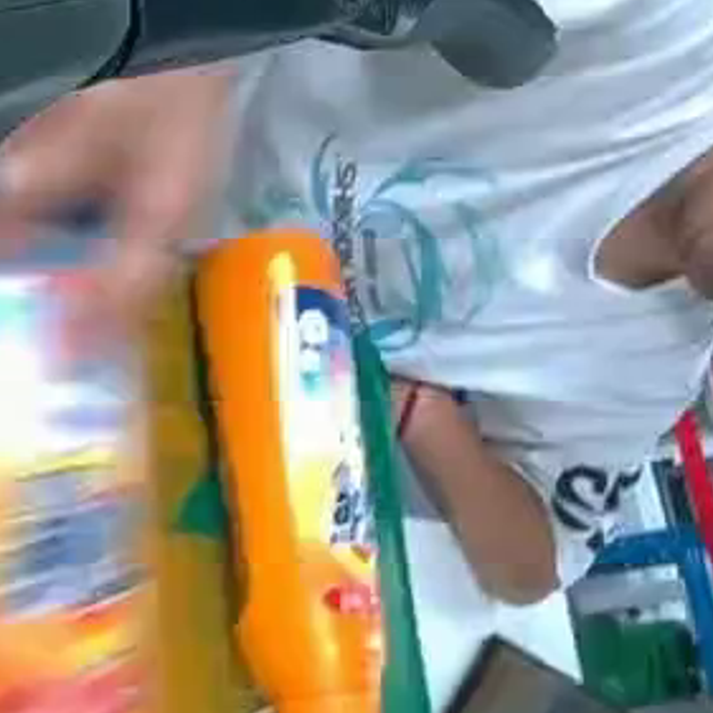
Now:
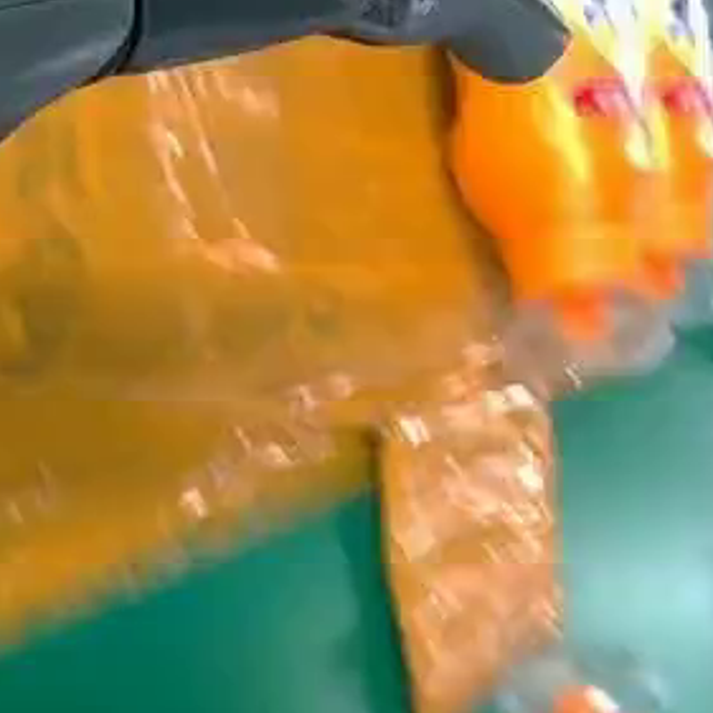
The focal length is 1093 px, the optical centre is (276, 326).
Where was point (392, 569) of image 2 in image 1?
out of view
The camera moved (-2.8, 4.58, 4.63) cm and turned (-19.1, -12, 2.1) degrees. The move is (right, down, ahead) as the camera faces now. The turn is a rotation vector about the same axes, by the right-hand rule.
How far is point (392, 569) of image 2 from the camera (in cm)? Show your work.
In image 1: out of view, so can't triangulate
Estimated depth ≈ 36.9 cm
